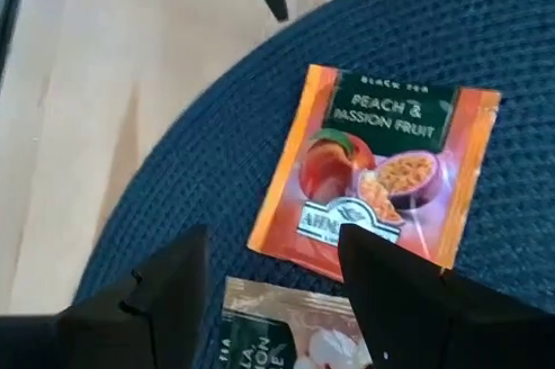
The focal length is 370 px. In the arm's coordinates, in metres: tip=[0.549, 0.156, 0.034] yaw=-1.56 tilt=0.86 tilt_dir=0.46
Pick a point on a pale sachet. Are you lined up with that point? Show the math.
Pale sachet: pixel (285, 338)
Going straight down, the gripper lands at: (303, 249)
Offset right in the picture ~ -0.008 m
Offset up in the picture ~ -0.028 m
Picture right, in the arm's axes = (cos(yaw), sin(yaw)) = (cos(-1.56), sin(-1.56)) = (0.011, -1.000)
Picture up, in the arm's axes = (-sin(yaw), cos(yaw)) = (1.000, 0.011)
Move = offset right * picture right + offset up * picture up = -0.008 * (0.011, -1.000) + (-0.028) * (1.000, 0.011) = (-0.028, 0.008) m
New position = tip + move = (0.549, 0.156) + (-0.028, 0.008) = (0.521, 0.164) m
Distance to move = sqrt((-0.028)**2 + 0.008**2) = 0.029 m
Lined up (within 0.02 m)? 0.029 >= 0.02, so no
